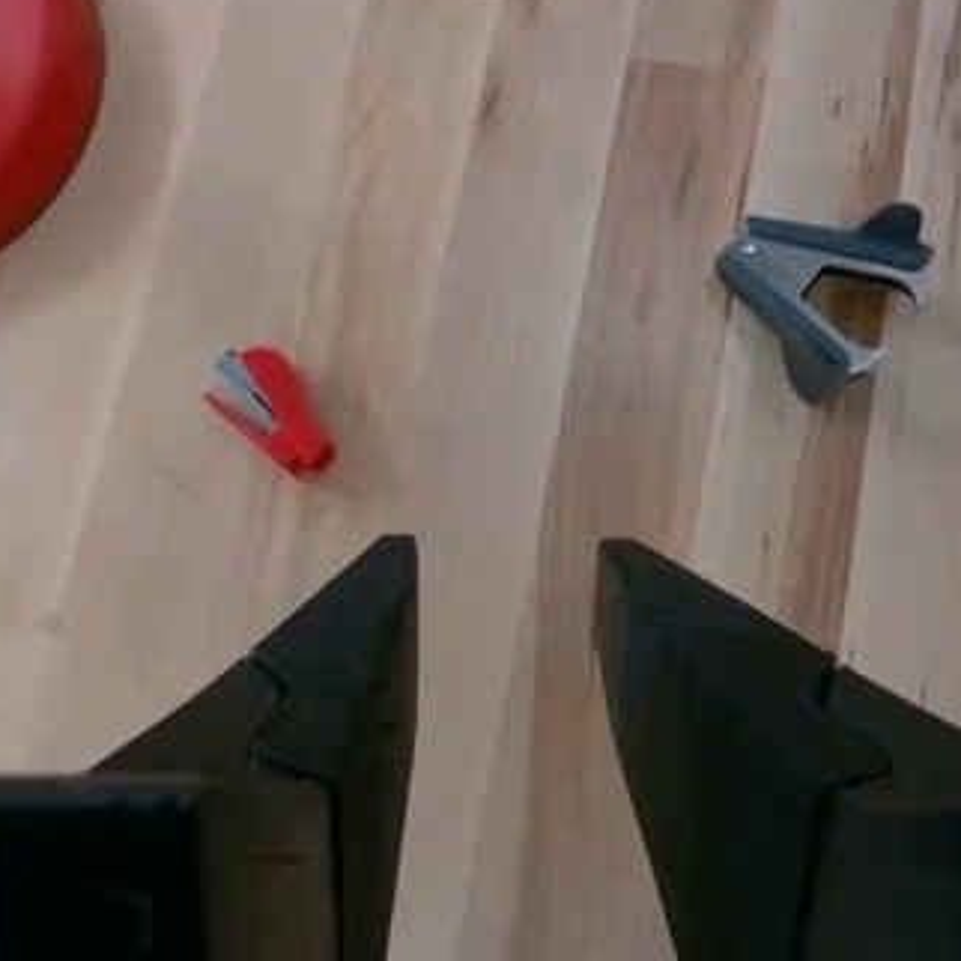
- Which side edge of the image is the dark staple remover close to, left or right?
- Right.
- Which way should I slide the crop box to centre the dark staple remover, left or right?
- Right.
